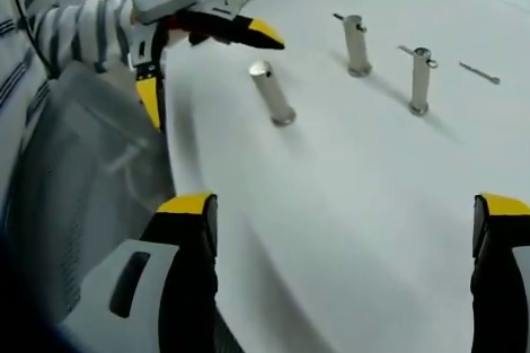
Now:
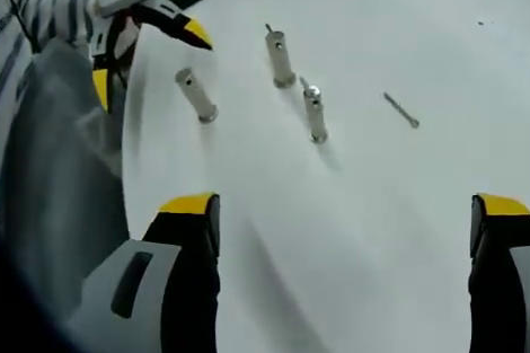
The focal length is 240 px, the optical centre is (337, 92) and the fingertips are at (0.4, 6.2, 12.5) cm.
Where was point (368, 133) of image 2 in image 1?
[462, 97]
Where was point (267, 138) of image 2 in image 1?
[366, 122]
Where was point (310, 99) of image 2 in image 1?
[423, 58]
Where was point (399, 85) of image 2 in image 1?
[466, 53]
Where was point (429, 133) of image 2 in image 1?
[507, 87]
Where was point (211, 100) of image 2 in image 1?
[287, 101]
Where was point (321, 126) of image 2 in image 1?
[423, 97]
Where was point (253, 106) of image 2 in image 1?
[336, 98]
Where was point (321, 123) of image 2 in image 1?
[424, 93]
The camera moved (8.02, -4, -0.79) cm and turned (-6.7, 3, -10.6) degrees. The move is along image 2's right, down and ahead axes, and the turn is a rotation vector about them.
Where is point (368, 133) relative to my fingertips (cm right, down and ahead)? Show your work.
In image 1: (462, 97)
Lens distortion: too large to triangulate
Estimated depth ≈ 22.8 cm
Right of the camera = (x − centre x) × depth / focal length = (368 − 337) × 22.8 / 240 = 2.9 cm
Down from the camera = (y − centre y) × depth / focal length = (133 − 92) × 22.8 / 240 = 3.9 cm
From the fingertips = (right, down, depth) − fingertips = (2.9, 3.9, 22.8) − (0.4, 6.2, 12.5) = (2.5, -2.3, 10.3) cm
Would closing now pinch that exact spot? no
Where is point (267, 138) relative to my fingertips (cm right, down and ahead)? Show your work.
In image 1: (366, 122)
Lens distortion: small
With the camera's turn undone = (366, 122) rotated by (6.7, -3, 10.6) degrees = (350, 97)
Shift in x = 350 − 267 = 83 px
Pixels from centre = 350 − 337 = 13 px
Depth = (focal length × move right − pixels from centre × move ahead) / shift = (240 × 8.02 − 13 × (-0.79)) / 83 = (1924.8 − (-10.27)) / 83 = 1935.07 / 83 = 23.3 cm
Right of the camera ≈ -7.1 cm
Down from the camera ≈ 4.6 cm
From the fingertips = (right, down, depth) − fingertips = (-7.1, 4.6, 23.3) − (0.4, 6.2, 12.5) = (-7.5, -1.6, 10.8) cm
Would closing now pinch that exact spot? no
